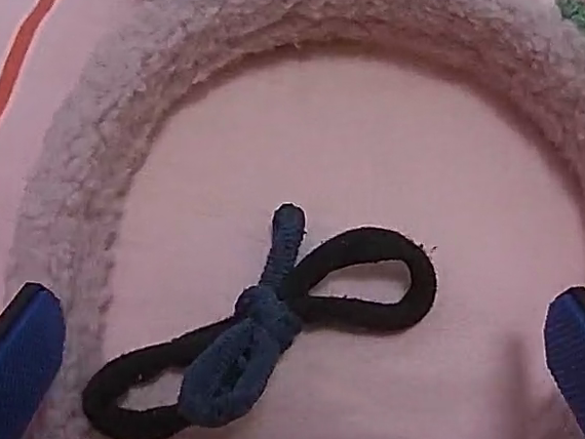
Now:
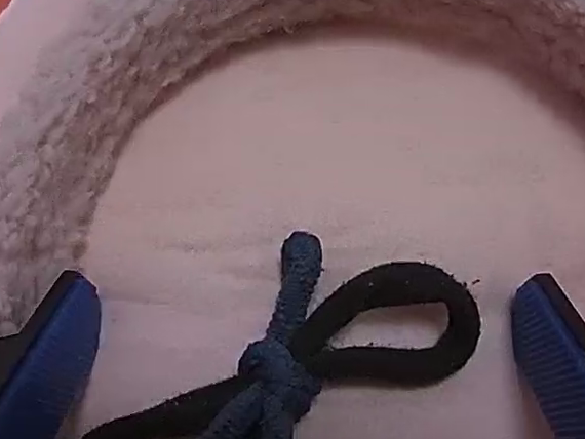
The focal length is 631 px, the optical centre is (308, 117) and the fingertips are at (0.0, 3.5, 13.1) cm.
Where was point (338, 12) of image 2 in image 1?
[337, 35]
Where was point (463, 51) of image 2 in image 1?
[439, 73]
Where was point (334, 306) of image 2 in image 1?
[314, 261]
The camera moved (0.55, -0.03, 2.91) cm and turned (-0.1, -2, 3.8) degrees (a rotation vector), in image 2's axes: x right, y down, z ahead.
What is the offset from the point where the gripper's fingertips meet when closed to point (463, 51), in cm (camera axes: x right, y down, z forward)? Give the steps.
In image 1: (439, 73)
Lens distortion: small
With the camera's turn undone = (439, 73) rotated by (0.1, 2, -3.8) degrees = (459, 62)
Disparity in y = 62 − 51 = 11 px
Pixels from centre = 62 − 117 = -55 px
Depth = (focal length × move down − pixels from centre × move ahead) ÷ disparity = (631 × (-0.03) − (-55) × 2.91) ÷ 11 = (-18.93 − (-160.05)) ÷ 11 = 141.12 ÷ 11 = 12.8 cm
Right of the camera = (x − centre x) × depth ÷ focal length = (463 − 308) × 12.8 ÷ 631 = 3.1 cm
Down from the camera = (y − centre y) × depth ÷ focal length = (51 − 117) × 12.8 ÷ 631 = -1.3 cm
Offset = (right, down, depth) − fingertips = (3.1, -1.3, 12.8) − (0.0, 3.5, 13.1) = (3.1, -4.8, -0.3) cm
Between the fingers? no
